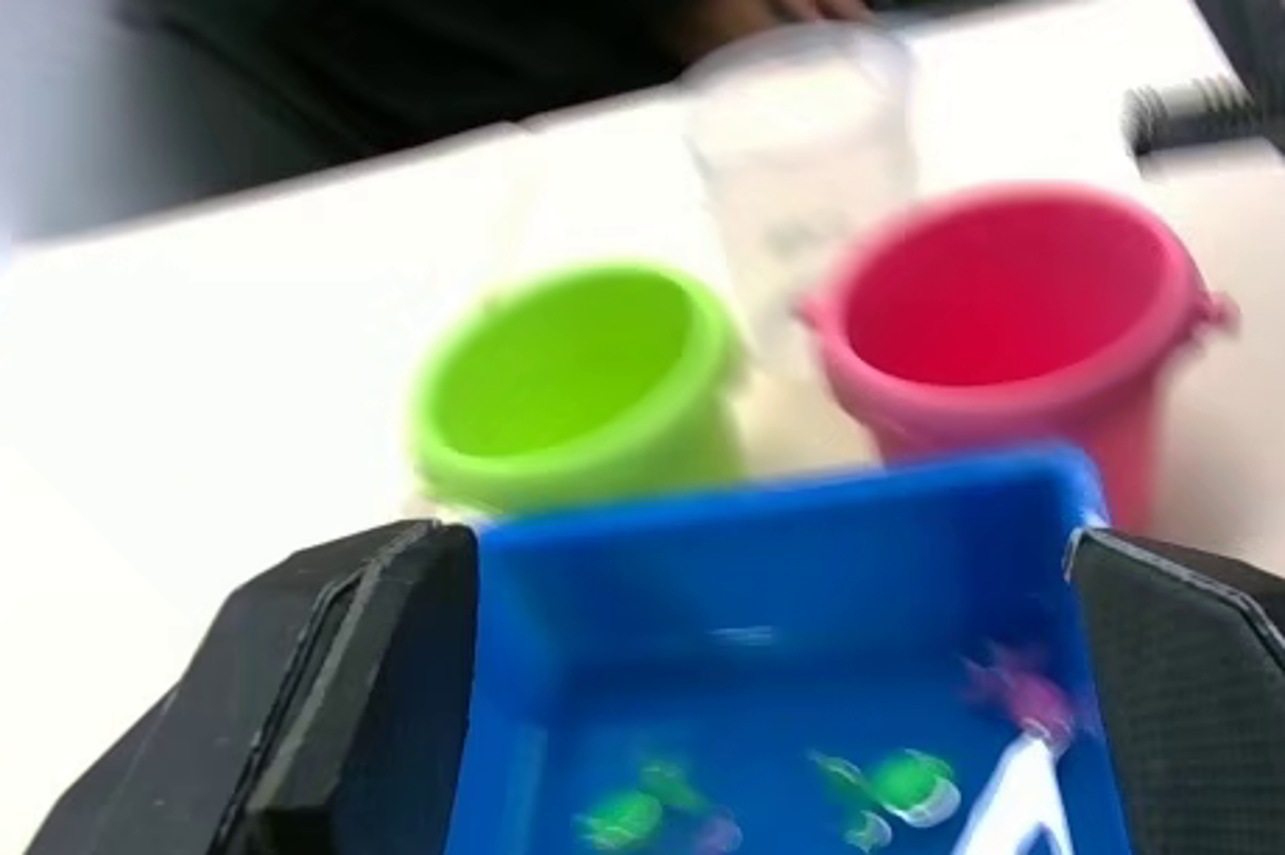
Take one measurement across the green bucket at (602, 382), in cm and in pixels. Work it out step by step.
Physical span ≈ 9.7 cm
Edge pixels: (413, 409), (736, 364)
Apparent span = √((736 - 413)² + (409 - 364)²) = 326 px
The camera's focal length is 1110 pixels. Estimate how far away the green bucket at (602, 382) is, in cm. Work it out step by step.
Distance from the camera = focal length · physical span / apparent span = 1110 · 9.7 / 326 = 33.0 cm
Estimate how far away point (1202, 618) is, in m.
0.076
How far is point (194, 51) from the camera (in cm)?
82.5
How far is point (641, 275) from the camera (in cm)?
34.2
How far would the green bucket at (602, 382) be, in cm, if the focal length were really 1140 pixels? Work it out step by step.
Distance from the camera = focal length · physical span / apparent span = 1140 · 9.7 / 326 = 33.9 cm
